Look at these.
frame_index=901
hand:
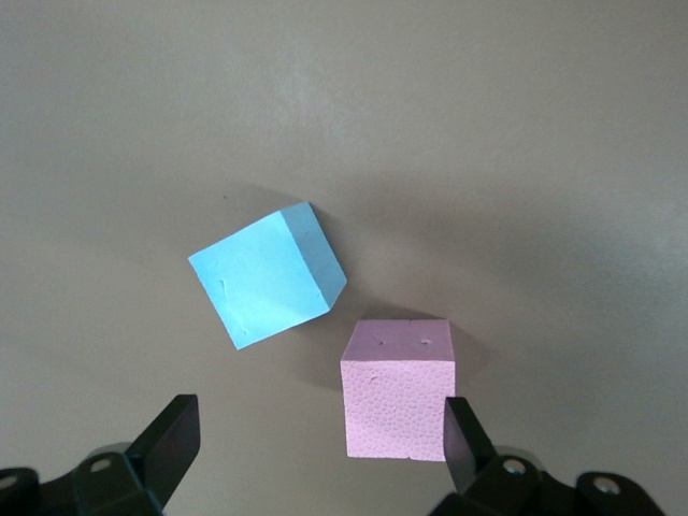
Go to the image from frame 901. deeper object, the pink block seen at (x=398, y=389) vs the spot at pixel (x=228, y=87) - The spot at pixel (x=228, y=87)
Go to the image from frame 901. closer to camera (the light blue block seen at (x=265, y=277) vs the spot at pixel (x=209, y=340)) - The light blue block seen at (x=265, y=277)
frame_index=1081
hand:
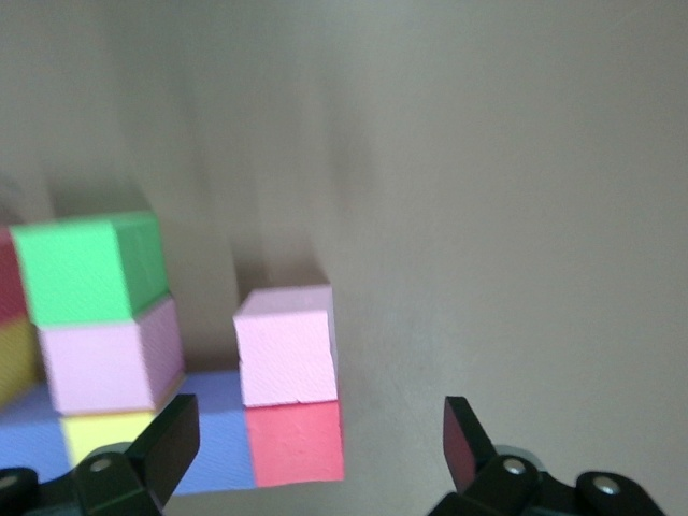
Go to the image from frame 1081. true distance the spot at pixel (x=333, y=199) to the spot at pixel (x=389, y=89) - 8 centimeters
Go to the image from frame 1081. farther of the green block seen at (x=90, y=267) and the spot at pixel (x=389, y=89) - The spot at pixel (x=389, y=89)
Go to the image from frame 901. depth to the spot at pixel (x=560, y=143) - 24 centimeters
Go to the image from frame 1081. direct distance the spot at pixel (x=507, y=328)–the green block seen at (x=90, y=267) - 29 centimeters
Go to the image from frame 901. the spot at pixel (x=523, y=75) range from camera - 23 centimeters
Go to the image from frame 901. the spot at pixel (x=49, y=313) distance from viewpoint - 32 centimeters
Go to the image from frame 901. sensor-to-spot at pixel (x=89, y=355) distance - 32 centimeters
